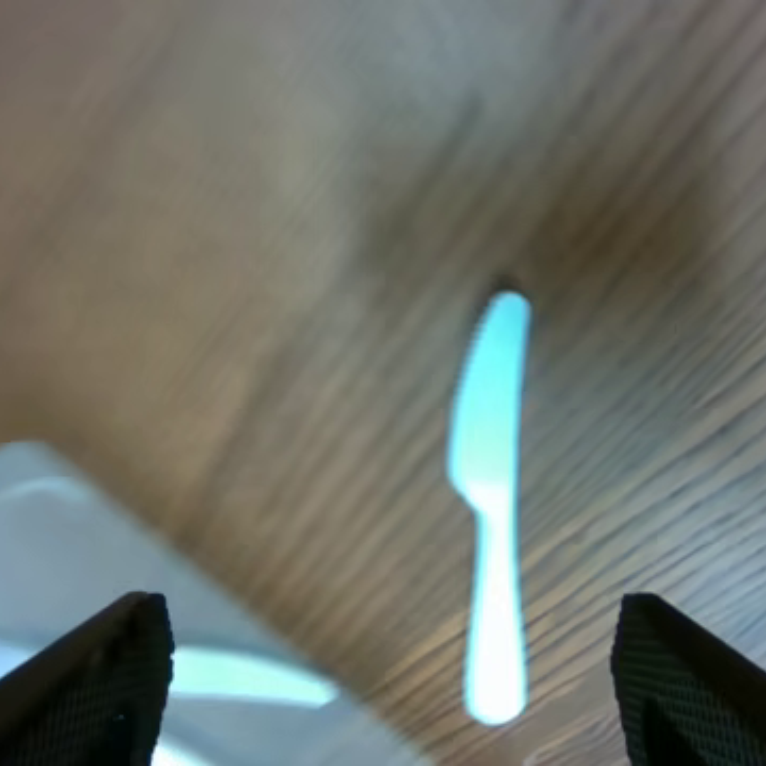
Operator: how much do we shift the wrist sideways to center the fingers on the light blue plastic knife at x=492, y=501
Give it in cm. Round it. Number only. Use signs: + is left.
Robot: -4
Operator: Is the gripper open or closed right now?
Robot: It's open.
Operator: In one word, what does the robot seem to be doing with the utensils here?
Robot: Sorting
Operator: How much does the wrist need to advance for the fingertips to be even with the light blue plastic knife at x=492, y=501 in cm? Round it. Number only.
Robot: 14
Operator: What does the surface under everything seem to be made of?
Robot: It looks like wood, or something with a wood-grain finish.
